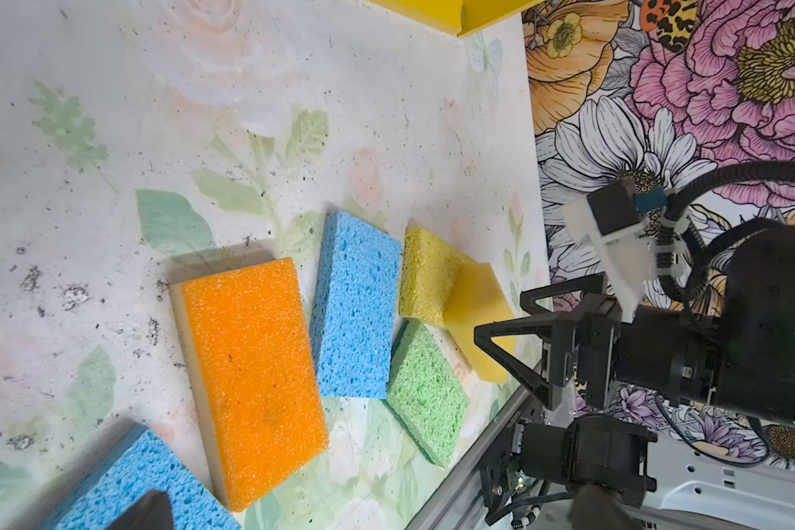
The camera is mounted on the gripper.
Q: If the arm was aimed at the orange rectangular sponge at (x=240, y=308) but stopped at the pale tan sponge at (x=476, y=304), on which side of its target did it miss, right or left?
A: right
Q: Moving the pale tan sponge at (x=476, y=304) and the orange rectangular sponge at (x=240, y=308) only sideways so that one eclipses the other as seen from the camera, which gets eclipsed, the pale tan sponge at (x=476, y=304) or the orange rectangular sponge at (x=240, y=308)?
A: the pale tan sponge
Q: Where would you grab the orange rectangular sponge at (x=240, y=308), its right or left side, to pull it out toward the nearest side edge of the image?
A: left
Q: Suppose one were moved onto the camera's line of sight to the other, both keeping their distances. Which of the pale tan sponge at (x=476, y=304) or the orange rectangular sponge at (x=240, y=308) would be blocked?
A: the pale tan sponge
